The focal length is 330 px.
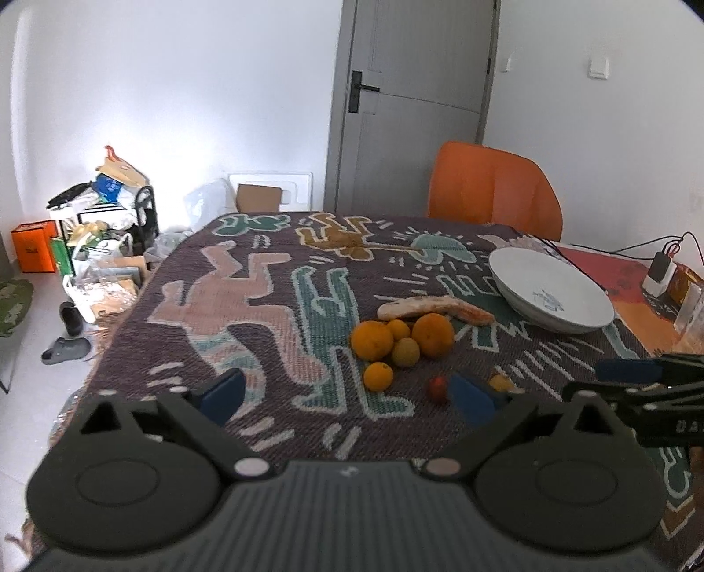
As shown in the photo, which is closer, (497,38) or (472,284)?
(472,284)

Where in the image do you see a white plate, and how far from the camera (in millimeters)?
(550, 291), 436 millimeters

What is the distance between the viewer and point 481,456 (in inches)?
2.41

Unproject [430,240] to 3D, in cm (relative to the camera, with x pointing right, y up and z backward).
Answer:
(13.9, 8.9, -53.5)

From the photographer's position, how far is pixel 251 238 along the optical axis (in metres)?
0.479

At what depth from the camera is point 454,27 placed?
1289mm

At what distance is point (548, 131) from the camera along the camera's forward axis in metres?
1.123

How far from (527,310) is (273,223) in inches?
16.39

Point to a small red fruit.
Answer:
(437,387)

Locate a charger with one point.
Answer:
(658, 273)

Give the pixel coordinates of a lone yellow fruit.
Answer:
[500,382]

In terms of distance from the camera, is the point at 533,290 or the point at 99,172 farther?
the point at 99,172

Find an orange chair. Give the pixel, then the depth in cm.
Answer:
(493, 189), 88.8 cm

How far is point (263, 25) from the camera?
1.215 m

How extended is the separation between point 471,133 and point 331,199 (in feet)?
3.048

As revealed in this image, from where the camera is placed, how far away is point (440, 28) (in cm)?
129.2

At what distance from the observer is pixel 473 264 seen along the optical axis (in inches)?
19.02

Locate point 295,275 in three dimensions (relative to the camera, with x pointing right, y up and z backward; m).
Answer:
(-0.066, 0.022, -0.404)

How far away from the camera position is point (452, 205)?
83.2 cm

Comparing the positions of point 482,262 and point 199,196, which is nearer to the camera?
point 482,262

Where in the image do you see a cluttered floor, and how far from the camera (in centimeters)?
[97, 247], 129.0 centimeters

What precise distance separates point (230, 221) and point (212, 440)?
20.71 inches

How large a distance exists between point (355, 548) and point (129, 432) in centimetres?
6.0
